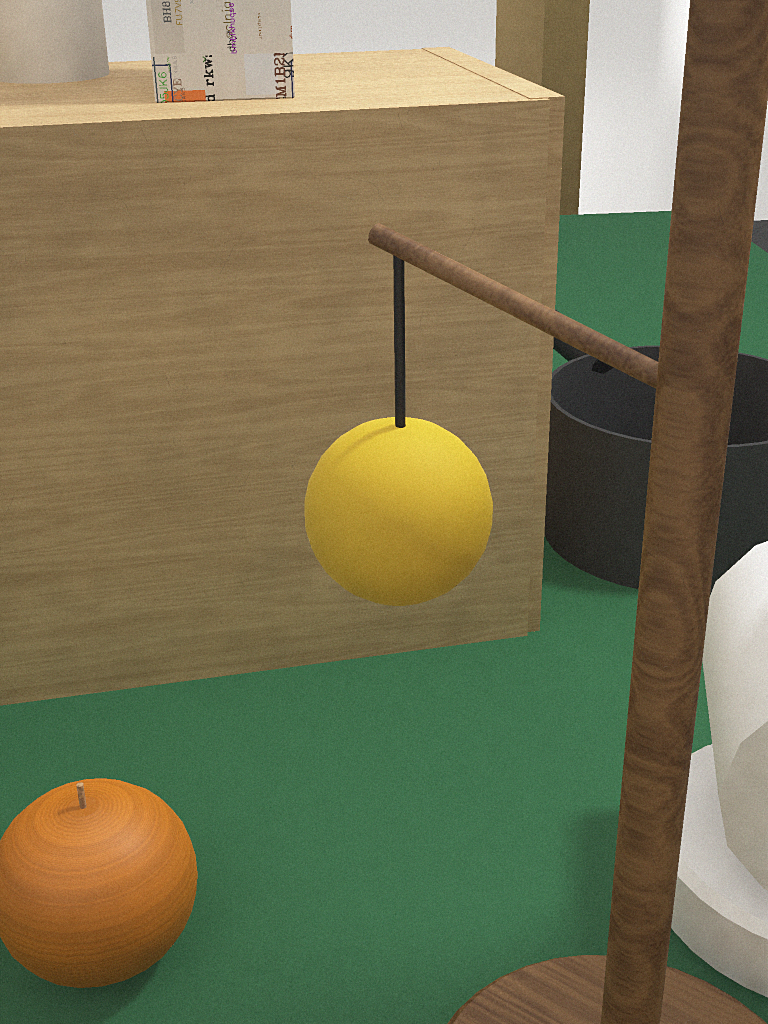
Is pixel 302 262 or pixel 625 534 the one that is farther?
pixel 625 534

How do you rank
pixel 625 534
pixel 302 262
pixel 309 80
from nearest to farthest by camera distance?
pixel 302 262, pixel 309 80, pixel 625 534

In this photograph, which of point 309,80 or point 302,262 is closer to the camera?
point 302,262

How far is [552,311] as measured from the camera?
31.9cm

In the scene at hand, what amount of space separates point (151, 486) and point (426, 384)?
0.14 meters

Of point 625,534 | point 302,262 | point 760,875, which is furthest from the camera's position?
point 625,534

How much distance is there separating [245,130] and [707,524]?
0.32 meters

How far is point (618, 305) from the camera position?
4.042 feet

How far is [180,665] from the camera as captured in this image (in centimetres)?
65.6

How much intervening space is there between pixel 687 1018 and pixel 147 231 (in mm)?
386

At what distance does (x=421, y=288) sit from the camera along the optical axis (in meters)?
0.59

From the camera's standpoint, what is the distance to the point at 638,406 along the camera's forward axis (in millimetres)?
854

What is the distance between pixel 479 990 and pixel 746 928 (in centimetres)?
10.0

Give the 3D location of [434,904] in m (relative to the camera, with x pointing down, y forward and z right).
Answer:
(0.160, 0.514, 0.021)

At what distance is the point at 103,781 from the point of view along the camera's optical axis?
48.2 centimetres

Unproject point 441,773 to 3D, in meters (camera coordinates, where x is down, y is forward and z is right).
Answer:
(0.123, 0.590, 0.027)

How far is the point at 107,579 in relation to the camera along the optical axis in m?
0.63

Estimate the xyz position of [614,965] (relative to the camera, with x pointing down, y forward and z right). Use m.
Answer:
(0.137, 0.380, 0.070)

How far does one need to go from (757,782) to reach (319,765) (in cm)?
23.1

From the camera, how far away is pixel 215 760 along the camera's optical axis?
60.1 centimetres

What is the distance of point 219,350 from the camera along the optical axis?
1.924 ft

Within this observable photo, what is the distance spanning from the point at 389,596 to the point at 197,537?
0.911ft
